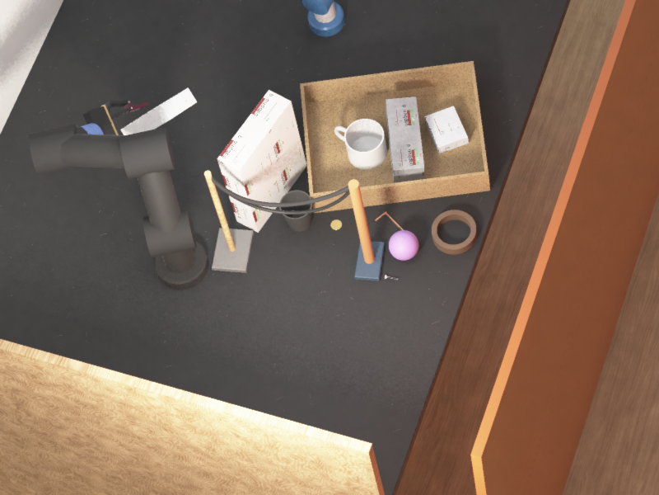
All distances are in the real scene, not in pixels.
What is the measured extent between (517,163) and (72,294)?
4.609 feet

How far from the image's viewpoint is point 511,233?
561.9cm

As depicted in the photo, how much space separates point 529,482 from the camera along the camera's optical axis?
4674 mm

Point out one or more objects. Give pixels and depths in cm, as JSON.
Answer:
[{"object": "box", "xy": [446, 129], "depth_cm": 492.0}]

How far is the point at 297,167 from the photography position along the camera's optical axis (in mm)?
4914

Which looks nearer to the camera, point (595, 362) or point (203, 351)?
point (203, 351)

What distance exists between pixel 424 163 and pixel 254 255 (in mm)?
441

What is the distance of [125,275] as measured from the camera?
4.875m

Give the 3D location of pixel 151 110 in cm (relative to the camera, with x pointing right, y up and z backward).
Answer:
(-39.5, 30.4, -482.8)

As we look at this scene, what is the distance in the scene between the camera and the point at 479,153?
4.915 meters

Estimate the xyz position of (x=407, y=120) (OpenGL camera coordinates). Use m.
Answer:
(0.176, 0.285, -4.890)

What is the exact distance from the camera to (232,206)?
4847 millimetres

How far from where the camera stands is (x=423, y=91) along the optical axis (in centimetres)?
500.9

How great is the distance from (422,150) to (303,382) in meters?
0.625

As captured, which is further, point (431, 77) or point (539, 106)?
point (539, 106)

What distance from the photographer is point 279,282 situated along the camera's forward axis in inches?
189.86

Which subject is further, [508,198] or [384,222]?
[508,198]

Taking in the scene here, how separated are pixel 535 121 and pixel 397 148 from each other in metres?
1.000
